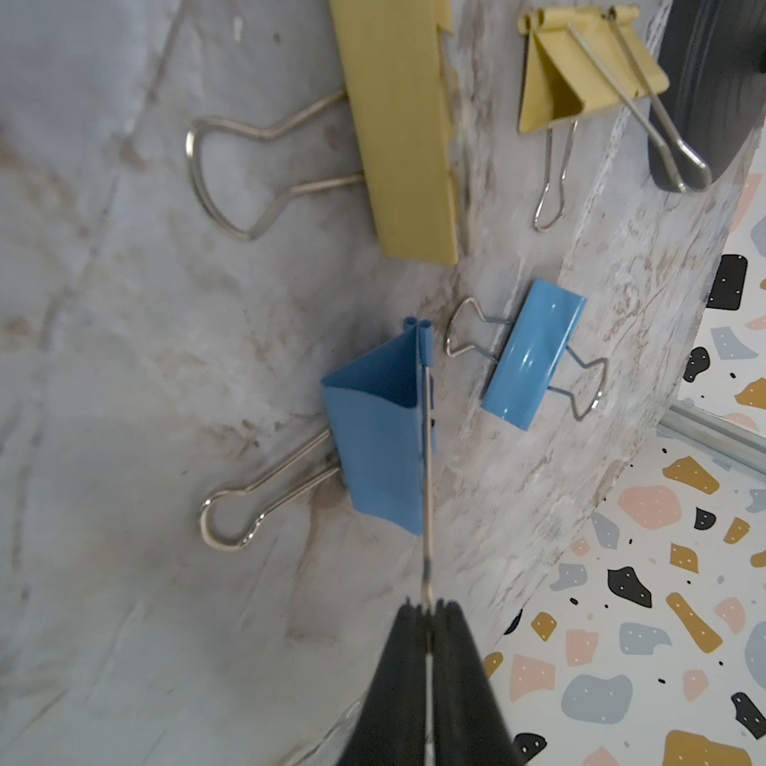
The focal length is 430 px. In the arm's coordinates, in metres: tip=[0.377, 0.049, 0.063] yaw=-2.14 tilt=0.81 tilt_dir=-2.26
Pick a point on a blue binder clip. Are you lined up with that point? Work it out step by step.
Blue binder clip: pixel (549, 317)
Going straight down, the gripper lands at: (310, 498)
Offset right in the image ≈ 0.093 m
Offset up in the image ≈ 0.030 m
Image right, in the arm's axes = (cos(yaw), sin(yaw)) = (cos(-2.14), sin(-2.14)) = (-0.539, -0.842)
Image up, in the arm's axes = (-sin(yaw), cos(yaw)) = (0.842, -0.539)
Move = offset right * image right + offset up * image up = 0.093 * (-0.539, -0.842) + 0.030 * (0.842, -0.539) = (-0.025, -0.094) m
Target = tip + move = (0.377, 0.049) + (-0.025, -0.094) = (0.352, -0.045) m
Length of the move = sqrt((-0.025)^2 + (-0.094)^2) = 0.097 m
Lined up (within 0.02 m)? 0.097 >= 0.02, so no
